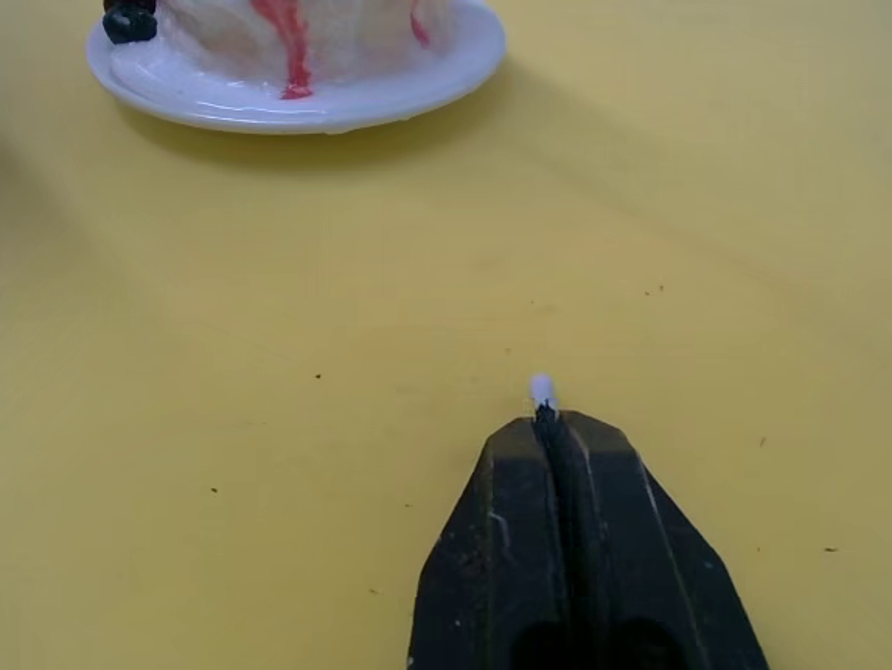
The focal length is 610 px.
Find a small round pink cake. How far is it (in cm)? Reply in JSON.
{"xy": [291, 45], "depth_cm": 15.6}
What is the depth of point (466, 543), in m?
0.07
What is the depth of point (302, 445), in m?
0.10
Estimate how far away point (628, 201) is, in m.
0.16
